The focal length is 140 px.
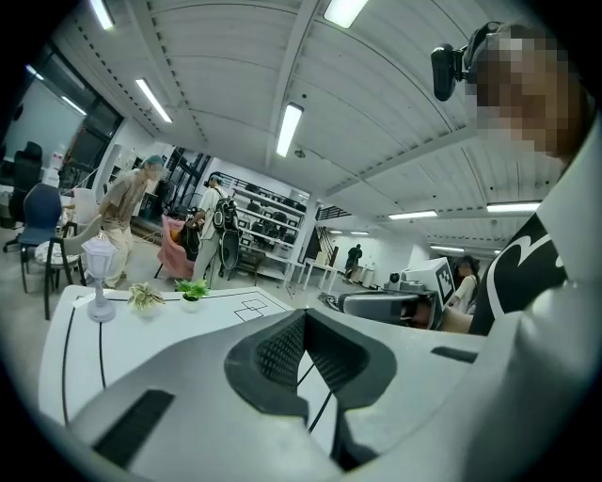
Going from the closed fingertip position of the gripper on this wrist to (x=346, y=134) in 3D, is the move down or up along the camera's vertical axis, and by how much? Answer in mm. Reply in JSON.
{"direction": "up", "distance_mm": 1746}

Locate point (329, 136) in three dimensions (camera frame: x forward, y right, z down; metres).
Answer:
(2.099, 0.464, -1.761)

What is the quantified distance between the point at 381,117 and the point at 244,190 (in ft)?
9.904

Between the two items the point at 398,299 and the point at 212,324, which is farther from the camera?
the point at 212,324

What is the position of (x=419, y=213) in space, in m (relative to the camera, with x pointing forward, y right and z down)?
(2.526, 2.526, -0.575)

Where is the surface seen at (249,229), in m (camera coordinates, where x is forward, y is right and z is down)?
(3.434, -1.321, -0.269)

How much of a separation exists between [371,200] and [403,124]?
2.613m

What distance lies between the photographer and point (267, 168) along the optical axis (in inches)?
148.90

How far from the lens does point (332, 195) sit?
13.076 feet

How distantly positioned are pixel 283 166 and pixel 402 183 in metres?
2.930

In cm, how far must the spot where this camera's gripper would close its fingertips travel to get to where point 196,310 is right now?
45.2

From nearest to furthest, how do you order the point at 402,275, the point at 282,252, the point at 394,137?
the point at 402,275 → the point at 394,137 → the point at 282,252

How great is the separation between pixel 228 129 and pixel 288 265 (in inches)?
141.84

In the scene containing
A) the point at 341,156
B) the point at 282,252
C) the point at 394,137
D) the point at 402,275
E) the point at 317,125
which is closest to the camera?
the point at 402,275

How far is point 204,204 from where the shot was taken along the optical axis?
1452 mm

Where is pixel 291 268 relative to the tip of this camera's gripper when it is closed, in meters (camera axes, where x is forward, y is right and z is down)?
(3.659, -0.313, 0.724)

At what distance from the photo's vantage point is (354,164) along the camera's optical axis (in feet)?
8.543

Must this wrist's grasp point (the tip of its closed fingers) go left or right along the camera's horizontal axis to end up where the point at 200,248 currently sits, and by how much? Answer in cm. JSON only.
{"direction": "left", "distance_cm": 123.9}

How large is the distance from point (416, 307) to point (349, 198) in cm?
445.1

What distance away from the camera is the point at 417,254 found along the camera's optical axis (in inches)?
163.23

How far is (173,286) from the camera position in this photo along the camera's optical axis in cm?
149.6

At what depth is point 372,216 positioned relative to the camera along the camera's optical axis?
469.1 centimetres

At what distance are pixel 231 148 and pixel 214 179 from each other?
8.204ft

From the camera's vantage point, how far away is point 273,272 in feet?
12.178

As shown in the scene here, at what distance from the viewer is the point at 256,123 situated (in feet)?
7.088

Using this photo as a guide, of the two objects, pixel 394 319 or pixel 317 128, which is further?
pixel 317 128

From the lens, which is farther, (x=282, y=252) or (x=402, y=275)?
(x=282, y=252)
